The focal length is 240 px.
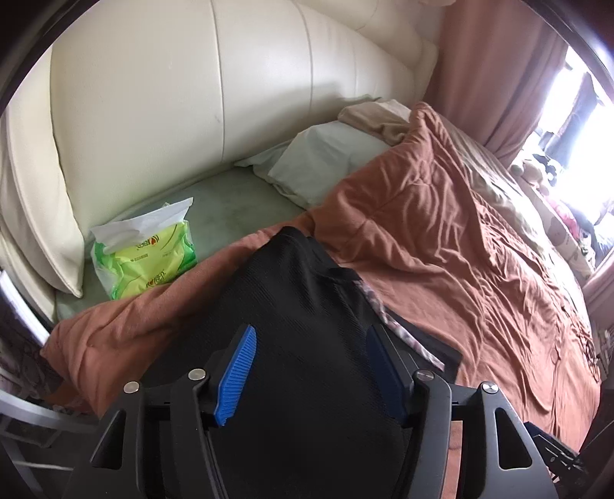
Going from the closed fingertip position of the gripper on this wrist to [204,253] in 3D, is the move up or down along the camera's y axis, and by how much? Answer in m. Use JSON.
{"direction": "up", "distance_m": 0.051}

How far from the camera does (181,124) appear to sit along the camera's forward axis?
0.790ft

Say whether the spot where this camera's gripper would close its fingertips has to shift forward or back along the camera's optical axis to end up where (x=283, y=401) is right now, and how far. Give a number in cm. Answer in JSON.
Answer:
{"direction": "forward", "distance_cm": 4.6}

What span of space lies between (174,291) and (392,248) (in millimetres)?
300

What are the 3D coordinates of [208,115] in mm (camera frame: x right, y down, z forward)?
(-141, -212, 264)

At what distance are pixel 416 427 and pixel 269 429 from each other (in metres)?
0.150

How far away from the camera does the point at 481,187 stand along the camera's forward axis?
2.092ft

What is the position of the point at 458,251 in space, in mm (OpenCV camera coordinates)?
(299, -30, 404)

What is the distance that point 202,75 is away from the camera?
0.704 feet

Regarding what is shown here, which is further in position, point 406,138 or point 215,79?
point 406,138

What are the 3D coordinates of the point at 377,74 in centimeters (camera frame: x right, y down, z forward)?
(22.2, -61.3, 54.9)

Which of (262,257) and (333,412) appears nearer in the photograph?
(333,412)

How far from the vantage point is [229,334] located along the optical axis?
0.193 metres

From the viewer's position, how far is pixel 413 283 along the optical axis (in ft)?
1.124

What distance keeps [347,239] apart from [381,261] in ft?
0.204

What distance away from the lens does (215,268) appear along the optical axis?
241 millimetres

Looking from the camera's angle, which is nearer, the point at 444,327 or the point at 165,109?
the point at 165,109

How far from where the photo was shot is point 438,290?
1.141 feet

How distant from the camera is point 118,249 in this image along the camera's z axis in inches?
7.69

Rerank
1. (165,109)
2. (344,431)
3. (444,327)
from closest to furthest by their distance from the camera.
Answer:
(344,431) → (165,109) → (444,327)

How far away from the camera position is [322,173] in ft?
1.233

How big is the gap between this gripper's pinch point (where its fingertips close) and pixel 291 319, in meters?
0.094

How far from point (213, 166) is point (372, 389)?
0.390 m

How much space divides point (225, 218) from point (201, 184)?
9.7 cm

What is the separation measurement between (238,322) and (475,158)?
105.8cm

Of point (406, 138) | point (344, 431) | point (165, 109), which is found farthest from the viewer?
point (406, 138)

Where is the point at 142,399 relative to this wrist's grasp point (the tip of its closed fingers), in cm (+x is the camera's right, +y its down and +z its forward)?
(-5.7, 1.1, -7.3)
